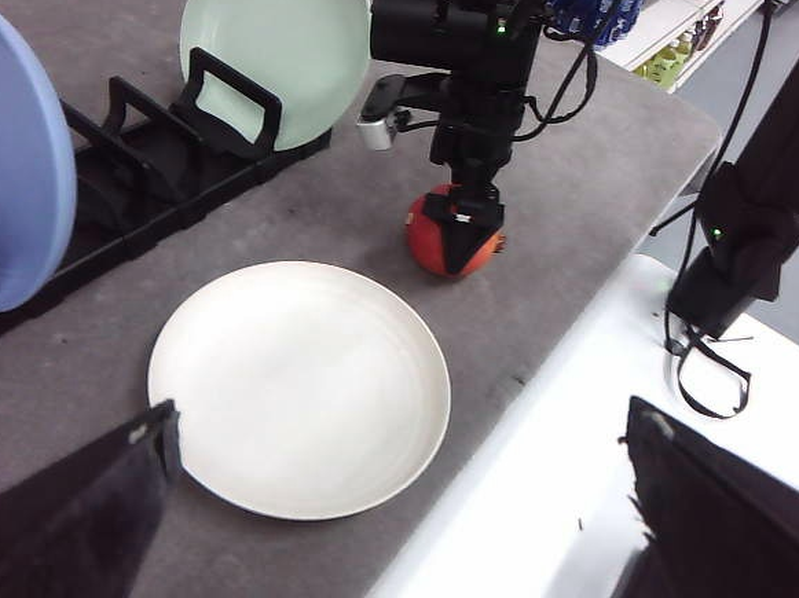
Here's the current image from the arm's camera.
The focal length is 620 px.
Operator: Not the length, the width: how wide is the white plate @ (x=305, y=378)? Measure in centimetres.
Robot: 20.1 centimetres
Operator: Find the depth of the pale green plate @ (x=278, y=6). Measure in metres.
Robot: 0.594 metres
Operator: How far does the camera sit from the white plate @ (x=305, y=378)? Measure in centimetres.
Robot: 45.1 centimetres
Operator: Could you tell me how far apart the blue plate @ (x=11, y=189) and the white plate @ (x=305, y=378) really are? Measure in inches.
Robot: 9.0 inches
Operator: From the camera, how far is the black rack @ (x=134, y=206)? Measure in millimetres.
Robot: 485 millimetres
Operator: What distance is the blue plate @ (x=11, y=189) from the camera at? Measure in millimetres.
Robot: 402 millimetres
